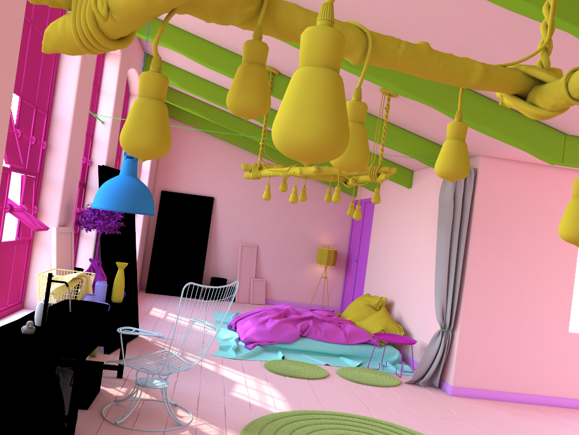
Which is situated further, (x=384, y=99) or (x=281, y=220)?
(x=281, y=220)

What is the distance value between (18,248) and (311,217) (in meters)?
8.42

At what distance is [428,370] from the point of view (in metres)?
7.18

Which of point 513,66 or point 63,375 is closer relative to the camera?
point 513,66

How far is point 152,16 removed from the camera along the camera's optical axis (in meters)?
1.11

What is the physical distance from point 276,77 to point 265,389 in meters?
3.66

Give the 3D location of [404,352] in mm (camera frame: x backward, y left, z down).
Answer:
(-8536, -1736, 2033)

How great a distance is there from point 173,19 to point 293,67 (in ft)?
4.93

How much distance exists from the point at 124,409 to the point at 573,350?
5.41 meters

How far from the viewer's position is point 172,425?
4.64 meters

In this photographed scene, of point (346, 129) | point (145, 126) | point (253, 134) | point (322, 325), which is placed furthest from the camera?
point (253, 134)

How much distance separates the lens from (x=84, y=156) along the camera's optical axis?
658 centimetres

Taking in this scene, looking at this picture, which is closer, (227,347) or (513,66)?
(513,66)

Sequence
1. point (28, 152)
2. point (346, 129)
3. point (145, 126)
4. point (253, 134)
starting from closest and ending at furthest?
point (346, 129) < point (145, 126) < point (28, 152) < point (253, 134)

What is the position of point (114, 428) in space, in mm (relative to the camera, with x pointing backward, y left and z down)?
(-4416, 1378, 1657)

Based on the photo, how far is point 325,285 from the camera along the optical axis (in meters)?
12.7

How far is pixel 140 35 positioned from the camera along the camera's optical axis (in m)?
6.68

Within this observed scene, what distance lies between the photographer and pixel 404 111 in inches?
252

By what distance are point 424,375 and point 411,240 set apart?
2.32 m

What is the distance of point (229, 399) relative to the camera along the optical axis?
5.52 metres

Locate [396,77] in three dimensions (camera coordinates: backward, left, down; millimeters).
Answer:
(-4984, -948, -1240)

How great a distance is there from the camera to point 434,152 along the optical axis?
714 centimetres

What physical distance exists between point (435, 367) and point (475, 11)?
457cm
